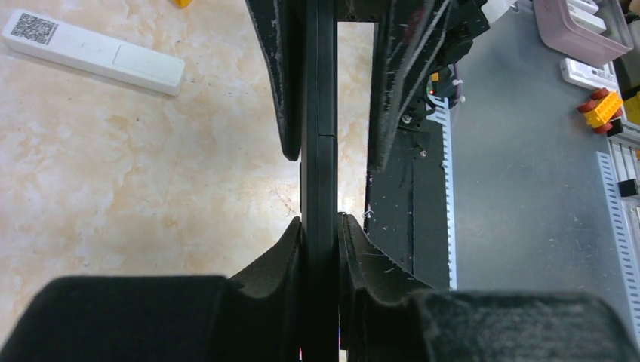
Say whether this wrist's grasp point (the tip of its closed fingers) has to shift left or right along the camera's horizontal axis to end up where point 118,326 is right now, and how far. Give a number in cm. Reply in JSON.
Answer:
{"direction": "left", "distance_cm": 2.0}

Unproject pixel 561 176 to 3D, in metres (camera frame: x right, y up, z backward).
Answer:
(0.402, 0.008, -0.551)

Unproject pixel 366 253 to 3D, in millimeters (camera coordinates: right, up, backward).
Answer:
(13, -23, -105)

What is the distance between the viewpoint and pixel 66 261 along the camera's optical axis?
0.28 m

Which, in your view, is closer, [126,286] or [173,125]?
[126,286]

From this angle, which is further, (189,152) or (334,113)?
(189,152)

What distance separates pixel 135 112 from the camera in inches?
13.02

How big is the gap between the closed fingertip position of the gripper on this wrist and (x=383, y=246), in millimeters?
256

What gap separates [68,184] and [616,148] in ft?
2.92

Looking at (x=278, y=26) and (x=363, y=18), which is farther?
(x=363, y=18)

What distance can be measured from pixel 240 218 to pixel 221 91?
148 mm

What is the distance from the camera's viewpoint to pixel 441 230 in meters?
0.42

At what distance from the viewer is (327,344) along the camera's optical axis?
103mm

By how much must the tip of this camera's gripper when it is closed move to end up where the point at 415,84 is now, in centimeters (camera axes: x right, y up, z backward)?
(4.3, 6.5, -0.6)

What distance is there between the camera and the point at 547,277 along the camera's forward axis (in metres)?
0.47

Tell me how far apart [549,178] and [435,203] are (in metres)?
0.25

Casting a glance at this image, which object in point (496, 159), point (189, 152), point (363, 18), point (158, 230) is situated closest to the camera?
point (363, 18)

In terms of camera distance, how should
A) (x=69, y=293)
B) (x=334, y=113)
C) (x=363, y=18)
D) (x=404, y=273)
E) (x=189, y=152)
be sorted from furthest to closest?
(x=189, y=152)
(x=363, y=18)
(x=334, y=113)
(x=404, y=273)
(x=69, y=293)

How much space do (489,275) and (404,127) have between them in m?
0.23

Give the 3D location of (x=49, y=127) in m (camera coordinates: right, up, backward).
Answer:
(-0.256, 0.049, -0.299)

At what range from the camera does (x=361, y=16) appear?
0.16 m

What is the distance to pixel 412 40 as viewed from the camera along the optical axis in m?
0.12

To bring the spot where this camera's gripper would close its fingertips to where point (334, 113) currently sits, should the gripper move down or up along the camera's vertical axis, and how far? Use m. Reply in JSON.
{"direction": "up", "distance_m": 0.043}

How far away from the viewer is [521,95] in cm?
57.4

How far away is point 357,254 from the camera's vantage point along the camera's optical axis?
10.4cm

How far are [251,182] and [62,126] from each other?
0.18 meters

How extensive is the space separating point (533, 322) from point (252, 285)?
58mm
